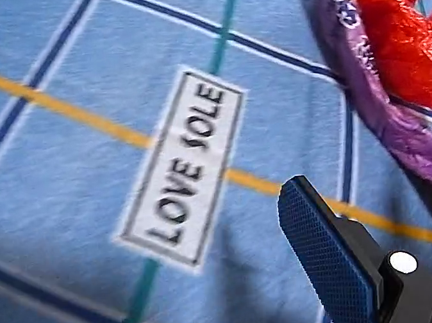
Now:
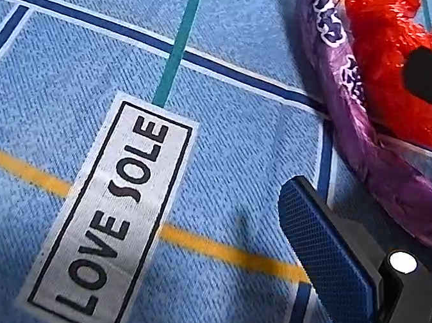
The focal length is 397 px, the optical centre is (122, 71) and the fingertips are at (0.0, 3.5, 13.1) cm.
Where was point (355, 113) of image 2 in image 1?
[371, 81]
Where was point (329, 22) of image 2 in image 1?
[346, 9]
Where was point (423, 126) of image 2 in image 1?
[425, 88]
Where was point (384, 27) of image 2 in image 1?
[390, 13]
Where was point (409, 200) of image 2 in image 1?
[418, 150]
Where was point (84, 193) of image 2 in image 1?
[162, 144]
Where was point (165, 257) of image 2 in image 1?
[233, 194]
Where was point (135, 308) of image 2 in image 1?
[213, 237]
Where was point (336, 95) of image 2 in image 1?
[354, 67]
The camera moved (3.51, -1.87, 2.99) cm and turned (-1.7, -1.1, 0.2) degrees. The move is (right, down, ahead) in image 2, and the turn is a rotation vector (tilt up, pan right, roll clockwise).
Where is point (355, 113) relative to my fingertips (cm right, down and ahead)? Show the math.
Match in image 1: (371, 81)
Lens distortion: too large to triangulate
Depth: about 14.4 cm
Right of the camera: about 9.7 cm
Down from the camera: about 1.7 cm
Offset = (right, down, depth) - fingertips = (9.7, 1.7, 14.4) - (0.0, 3.5, 13.1) = (9.7, -1.8, 1.3) cm
Between the fingers? no
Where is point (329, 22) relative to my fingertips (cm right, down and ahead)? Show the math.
Match in image 1: (346, 9)
Lens distortion: too large to triangulate
Depth: about 15.9 cm
Right of the camera: about 9.2 cm
Down from the camera: about -2.2 cm
Offset = (right, down, depth) - fingertips = (9.2, -2.2, 15.9) - (0.0, 3.5, 13.1) = (9.2, -5.7, 2.8) cm
Between the fingers? no
